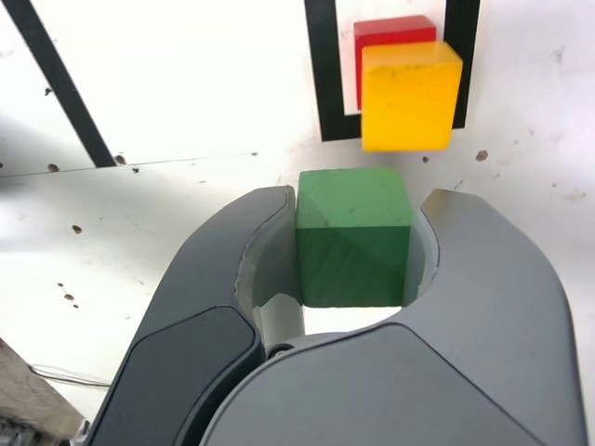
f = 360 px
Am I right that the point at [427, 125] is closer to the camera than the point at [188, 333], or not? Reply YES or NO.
NO
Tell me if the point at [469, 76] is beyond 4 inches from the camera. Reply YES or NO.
YES
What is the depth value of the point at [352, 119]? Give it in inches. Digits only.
10
